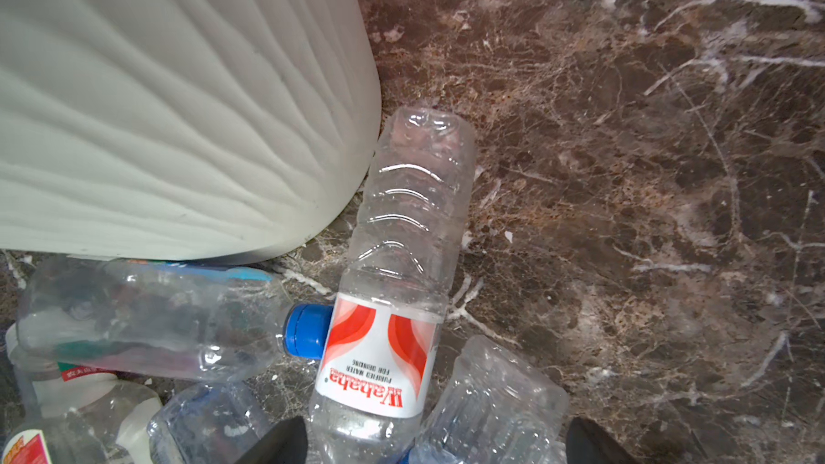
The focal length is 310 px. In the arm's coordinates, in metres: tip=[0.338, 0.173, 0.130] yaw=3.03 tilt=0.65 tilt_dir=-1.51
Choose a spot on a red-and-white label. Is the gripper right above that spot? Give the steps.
Red-and-white label: pixel (379, 353)
Spot straight below the gripper: (448, 387)
Offset right in the picture ≈ -0.034 m
Offset up in the picture ≈ 0.017 m
Picture right, in the arm's axes = (cos(yaw), sin(yaw)) = (cos(3.03), sin(3.03)) = (-0.994, 0.111)
Picture up, in the arm's axes = (-sin(yaw), cos(yaw)) = (-0.111, -0.994)
Move = offset right · picture right + offset up · picture up = -0.034 · (-0.994, 0.111) + 0.017 · (-0.111, -0.994) = (0.032, -0.021) m
New position = tip + move = (0.338, 0.173) + (0.032, -0.021) = (0.370, 0.152) m
Length of the move = √(0.032² + (-0.021)²) = 0.038 m
Lined up (within 0.02 m)? 0.038 ≥ 0.02, so no
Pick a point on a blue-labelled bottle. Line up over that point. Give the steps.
Blue-labelled bottle: pixel (472, 451)
Spot straight below the gripper: (448, 387)
Offset right in the picture ≈ 0.012 m
Offset up in the picture ≈ -0.026 m
Picture right, in the arm's axes = (cos(yaw), sin(yaw)) = (cos(3.03), sin(3.03)) = (-0.994, 0.111)
Picture up, in the arm's axes = (-sin(yaw), cos(yaw)) = (-0.111, -0.994)
Move = offset right · picture right + offset up · picture up = 0.012 · (-0.994, 0.111) + (-0.026) · (-0.111, -0.994) = (-0.009, 0.027) m
New position = tip + move = (0.338, 0.173) + (-0.009, 0.027) = (0.329, 0.200) m
Length of the move = √((-0.009)² + 0.027²) = 0.028 m
Lined up before the move (within 0.02 m)? 0.028 ≥ 0.02, so no
